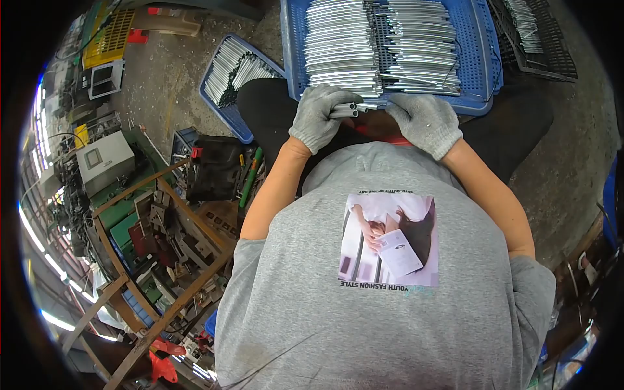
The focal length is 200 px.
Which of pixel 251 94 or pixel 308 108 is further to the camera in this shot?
pixel 251 94

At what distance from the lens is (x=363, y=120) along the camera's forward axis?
29.31 inches

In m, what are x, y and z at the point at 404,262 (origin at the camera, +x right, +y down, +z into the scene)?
(0.068, 0.059, 0.157)

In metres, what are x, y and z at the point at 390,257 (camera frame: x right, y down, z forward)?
(0.057, 0.055, 0.163)

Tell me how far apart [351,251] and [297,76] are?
38.2 centimetres

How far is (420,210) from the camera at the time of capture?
0.184 m

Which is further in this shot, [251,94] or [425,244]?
[251,94]

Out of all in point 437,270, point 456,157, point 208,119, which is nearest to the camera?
point 437,270

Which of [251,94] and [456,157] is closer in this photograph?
[456,157]

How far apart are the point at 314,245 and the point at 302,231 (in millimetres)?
22

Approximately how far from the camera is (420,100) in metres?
0.225

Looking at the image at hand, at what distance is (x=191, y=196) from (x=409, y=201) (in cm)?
127.8

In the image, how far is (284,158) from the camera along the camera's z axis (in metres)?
0.324

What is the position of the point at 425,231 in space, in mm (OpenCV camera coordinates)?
(94, 35, 171)

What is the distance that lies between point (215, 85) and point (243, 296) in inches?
35.68

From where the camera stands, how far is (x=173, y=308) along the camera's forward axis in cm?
39.4

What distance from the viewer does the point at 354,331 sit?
137mm

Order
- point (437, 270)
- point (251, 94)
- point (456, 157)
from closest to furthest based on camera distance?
point (437, 270) → point (456, 157) → point (251, 94)

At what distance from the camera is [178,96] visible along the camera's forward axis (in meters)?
0.969

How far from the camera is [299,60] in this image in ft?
1.217

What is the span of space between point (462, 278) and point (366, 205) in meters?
0.123

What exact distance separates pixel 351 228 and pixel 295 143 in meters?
0.186

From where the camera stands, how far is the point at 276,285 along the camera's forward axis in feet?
0.601
